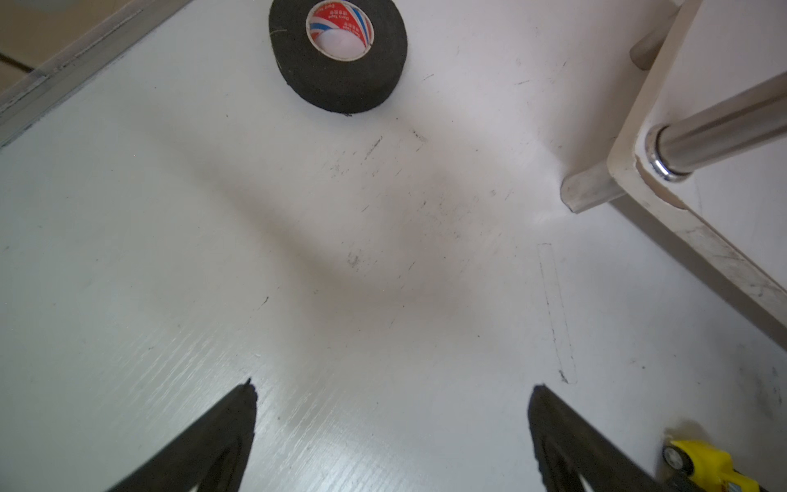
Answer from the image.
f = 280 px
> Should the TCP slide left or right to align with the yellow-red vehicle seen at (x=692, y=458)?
right
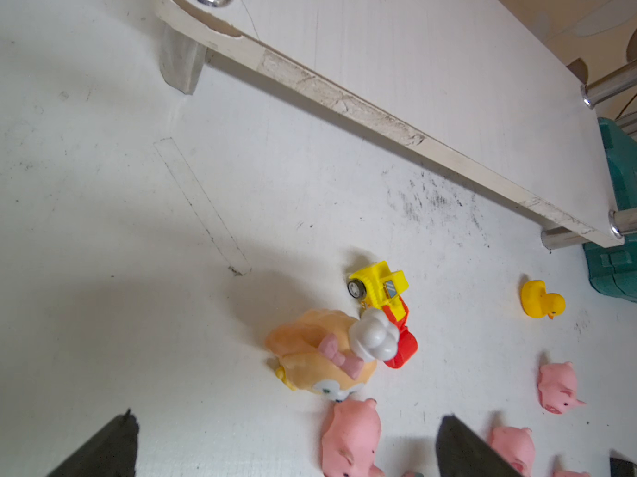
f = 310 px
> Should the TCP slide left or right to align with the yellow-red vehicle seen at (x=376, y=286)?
right
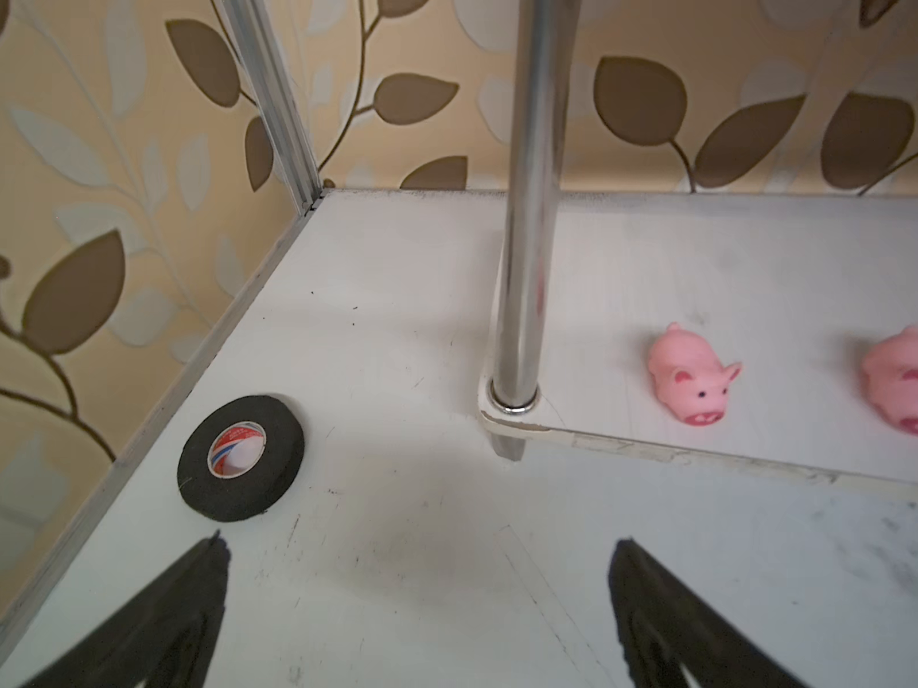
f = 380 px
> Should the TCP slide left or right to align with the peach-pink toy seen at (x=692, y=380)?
right
